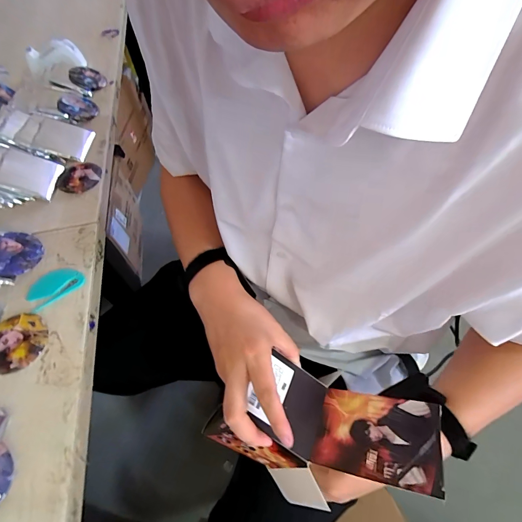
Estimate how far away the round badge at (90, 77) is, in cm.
69.8
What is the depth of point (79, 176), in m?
0.53
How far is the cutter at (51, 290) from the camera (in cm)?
42.4
